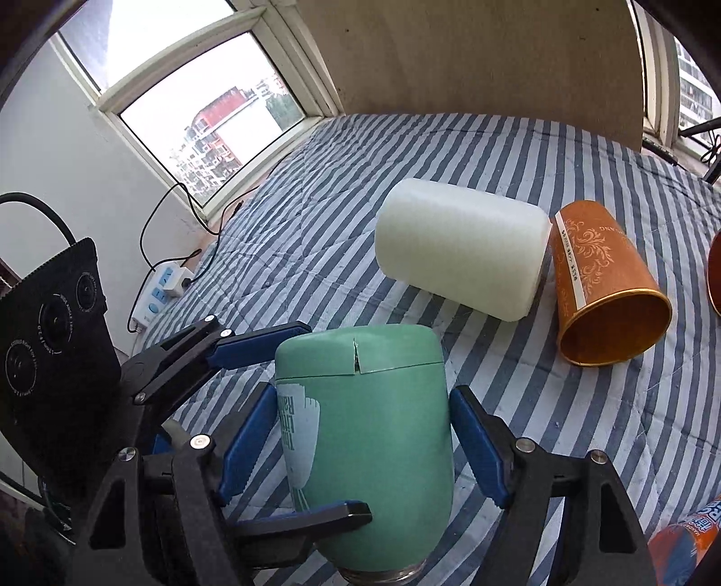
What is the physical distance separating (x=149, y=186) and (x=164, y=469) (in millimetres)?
508

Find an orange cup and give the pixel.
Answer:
(604, 289)

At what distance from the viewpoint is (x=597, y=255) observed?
99mm

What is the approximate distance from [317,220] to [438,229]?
0.19 metres

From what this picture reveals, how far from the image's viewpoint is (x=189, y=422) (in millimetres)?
233

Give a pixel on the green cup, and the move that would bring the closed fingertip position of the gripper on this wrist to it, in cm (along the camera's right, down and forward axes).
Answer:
(365,433), offset (0.0, 0.2, -4.6)

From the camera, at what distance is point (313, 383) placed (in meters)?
0.09

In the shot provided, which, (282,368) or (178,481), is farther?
(282,368)

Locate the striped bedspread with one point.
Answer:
(316, 189)

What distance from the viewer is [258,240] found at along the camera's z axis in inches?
13.40

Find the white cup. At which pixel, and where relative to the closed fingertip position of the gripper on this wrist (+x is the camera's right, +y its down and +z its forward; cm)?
(460, 257), offset (5.1, -6.6, 1.0)

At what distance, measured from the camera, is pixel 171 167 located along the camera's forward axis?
0.41 metres

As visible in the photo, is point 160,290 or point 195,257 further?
point 195,257

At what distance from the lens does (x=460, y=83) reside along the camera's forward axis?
0.30m

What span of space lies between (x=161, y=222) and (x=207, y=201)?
0.14 meters

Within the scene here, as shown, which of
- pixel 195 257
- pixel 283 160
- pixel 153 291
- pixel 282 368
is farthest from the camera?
pixel 283 160

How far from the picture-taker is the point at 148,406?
3.79 inches

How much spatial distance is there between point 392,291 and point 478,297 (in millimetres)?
80

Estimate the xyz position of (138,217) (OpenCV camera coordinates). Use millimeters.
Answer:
(-394, -168, 351)

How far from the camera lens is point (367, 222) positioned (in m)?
0.27

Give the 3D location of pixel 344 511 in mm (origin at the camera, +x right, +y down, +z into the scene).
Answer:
(-5, 56, 64)
